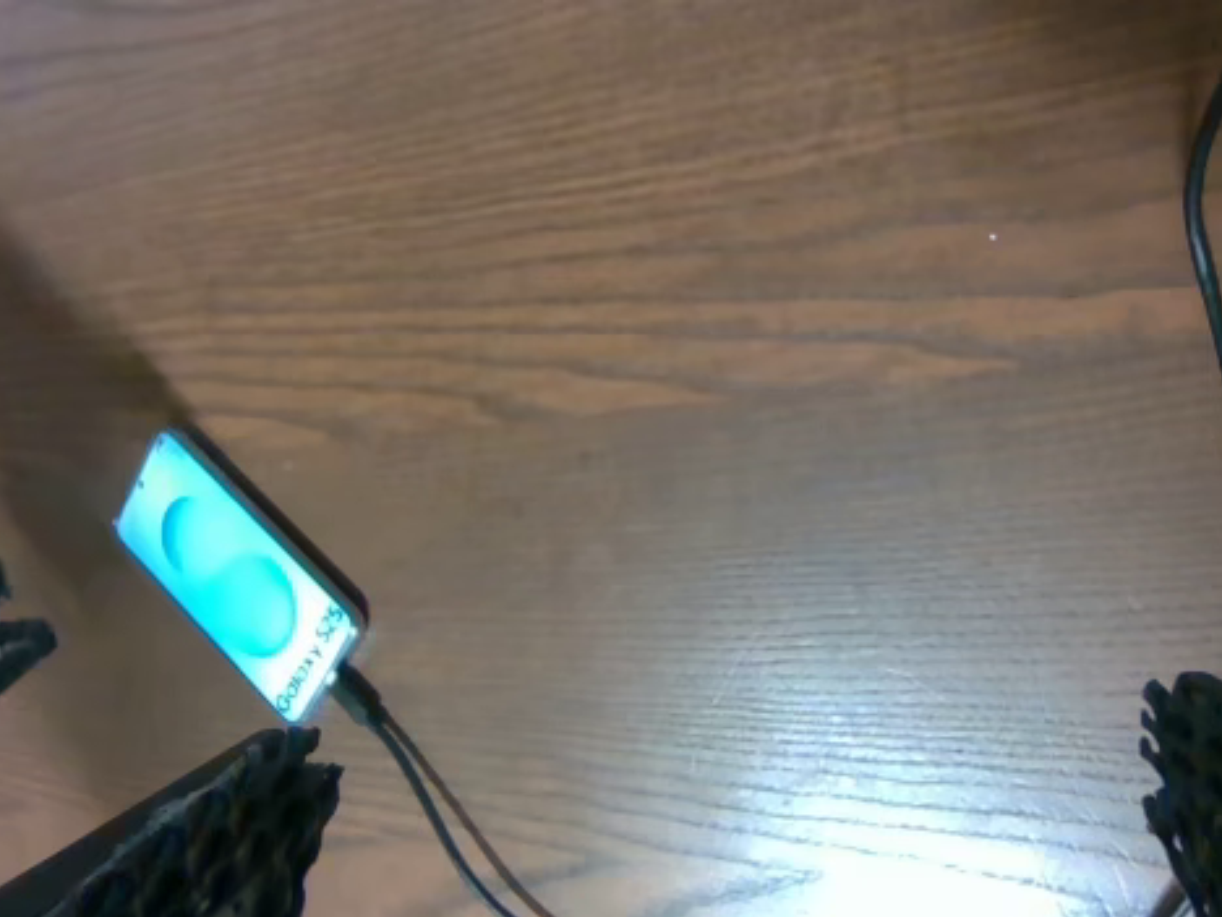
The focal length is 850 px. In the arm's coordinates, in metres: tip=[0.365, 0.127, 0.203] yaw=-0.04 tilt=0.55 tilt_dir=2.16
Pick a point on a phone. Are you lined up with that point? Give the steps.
Phone: at (267, 596)
Going straight down, the gripper lands at: (914, 571)
Error right in the image ≈ -0.284 m
Error up in the image ≈ -0.023 m
Image right, in the arm's axes = (cos(yaw), sin(yaw)) = (cos(-0.04), sin(-0.04)) = (0.999, -0.040)
Image up, in the arm's axes = (-sin(yaw), cos(yaw)) = (0.040, 0.999)
Move = error right * image right + error up * image up = -0.284 * (0.999, -0.040) + (-0.023) * (0.040, 0.999) = (-0.285, -0.012) m
Goal = tip + move = (0.365, 0.127) + (-0.285, -0.012) = (0.080, 0.115) m
Distance to move = sqrt((-0.285)^2 + (-0.012)^2) = 0.285 m
Lined up (within 0.02 m)? 0.285 >= 0.02, so no
